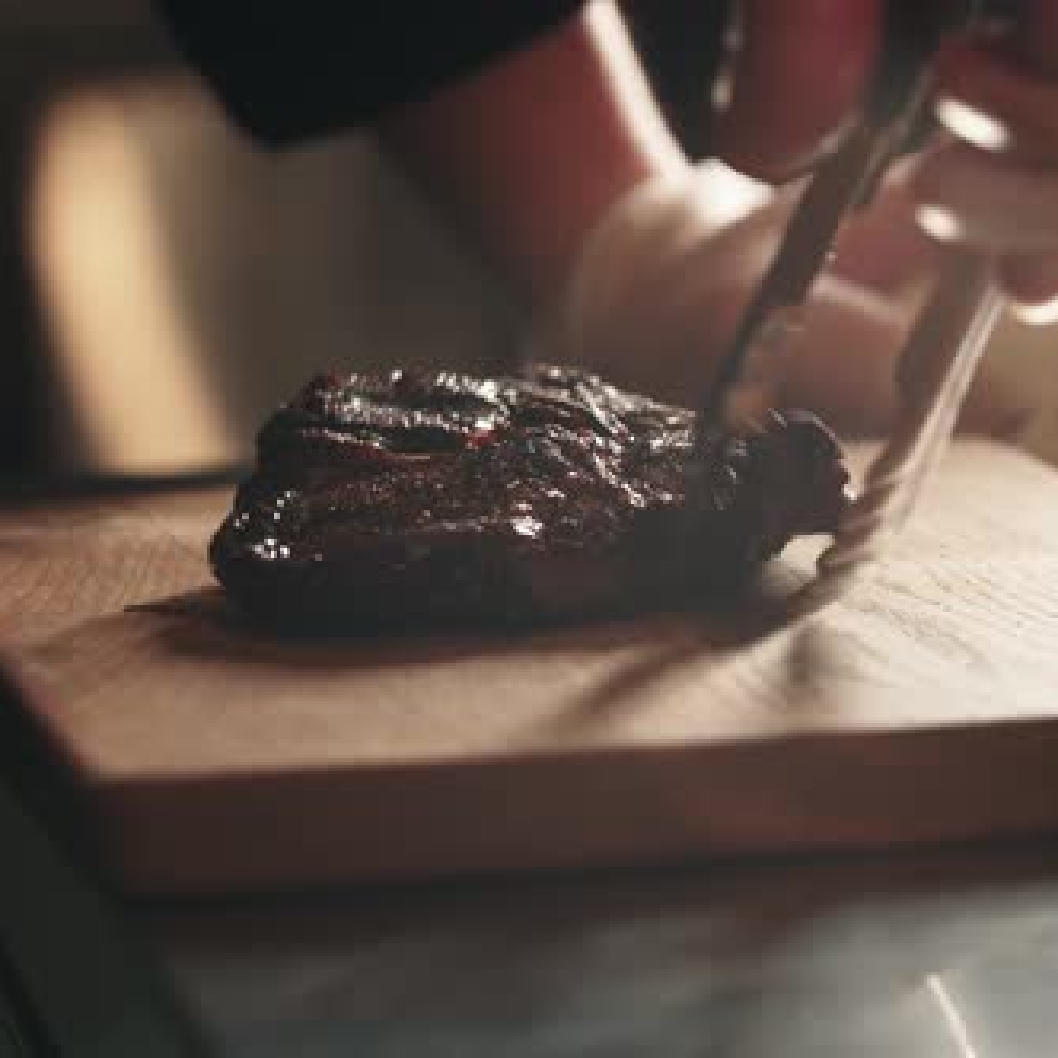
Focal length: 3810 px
Input: Estimate the camera's range to the grilled steak at (x=505, y=501). Tell me briefly.
Output: The z-distance from the camera to the grilled steak at (x=505, y=501) is 81.2cm.
Input: For this image, determine the depth of the point at (x=109, y=862). Tell me briefly.
Output: The z-distance from the camera to the point at (x=109, y=862) is 67.9cm.
Input: how far is the grilled steak at (x=505, y=501) from the wooden cutting board at (x=658, y=712) in real life
Tell me briefly.
Output: The wooden cutting board at (x=658, y=712) and the grilled steak at (x=505, y=501) are 9.9cm apart.
Input: i need the depth for the point at (x=259, y=823)
Tell me briefly.
Output: The z-distance from the camera to the point at (x=259, y=823) is 68.1cm.
Input: What's the z-distance of the wooden cutting board at (x=658, y=712) from the camera? Tell me briefly.
Output: Relative to the camera, the wooden cutting board at (x=658, y=712) sits at a depth of 72.7cm.
